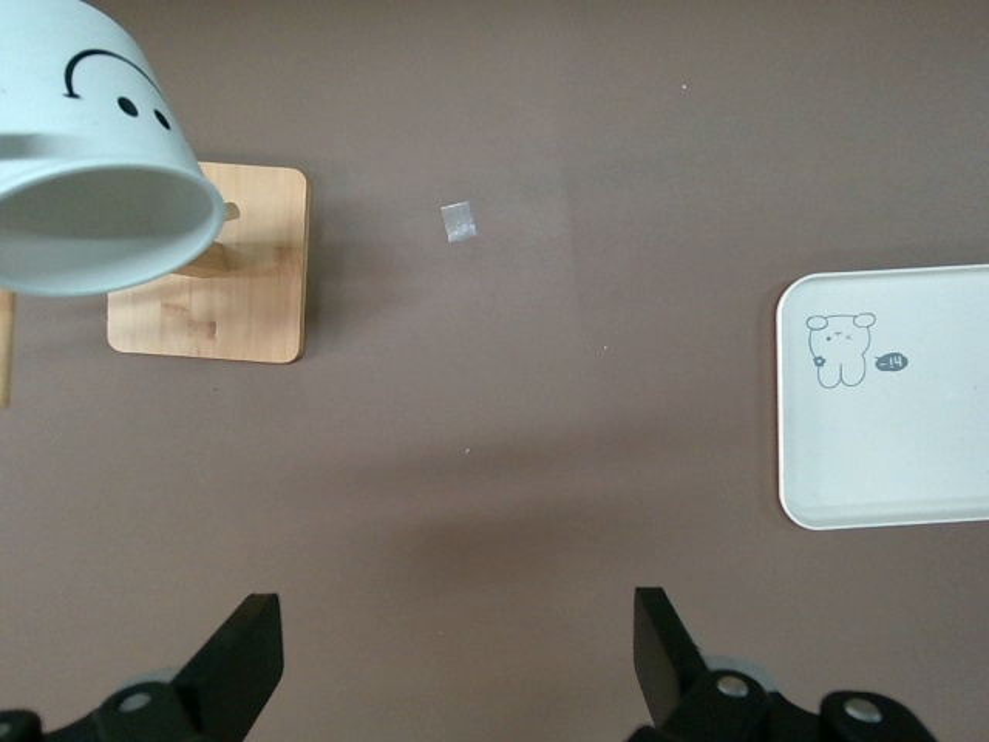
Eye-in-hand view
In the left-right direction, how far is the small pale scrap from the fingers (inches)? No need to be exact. 1 inch left
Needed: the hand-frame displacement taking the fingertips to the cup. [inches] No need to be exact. 6 inches left, 5 inches up and 5 inches forward
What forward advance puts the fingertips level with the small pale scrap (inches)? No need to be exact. 14 inches
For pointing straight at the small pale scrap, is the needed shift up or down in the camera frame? Up
